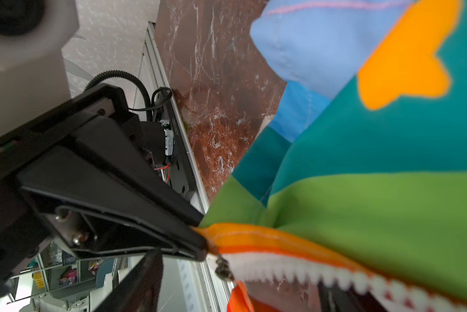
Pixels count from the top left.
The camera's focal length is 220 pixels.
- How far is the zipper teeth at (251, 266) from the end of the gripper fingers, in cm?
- 2.1cm, roughly.
